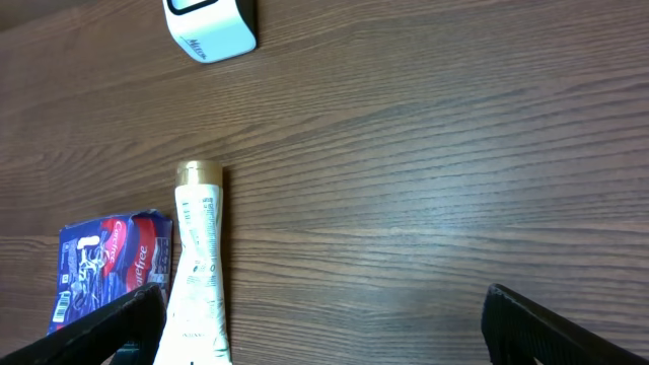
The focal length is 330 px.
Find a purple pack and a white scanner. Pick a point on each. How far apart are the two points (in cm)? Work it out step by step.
Purple pack: at (116, 246), depth ≈ 32.8 cm
White scanner: at (210, 24), depth ≈ 35.3 cm
Offset across the image ≈ 25.1 cm
Depth offset = 35.3 - 32.8 = 2.5 cm
Total distance = sqrt(offset across the image^2 + depth offset^2) = sqrt(25.1^2 + 2.5^2) = 25.2 cm
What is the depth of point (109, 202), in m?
0.43
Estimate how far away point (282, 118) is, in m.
0.36
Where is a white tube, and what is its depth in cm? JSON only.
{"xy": [195, 335], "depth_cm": 31.0}
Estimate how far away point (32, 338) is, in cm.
42.5
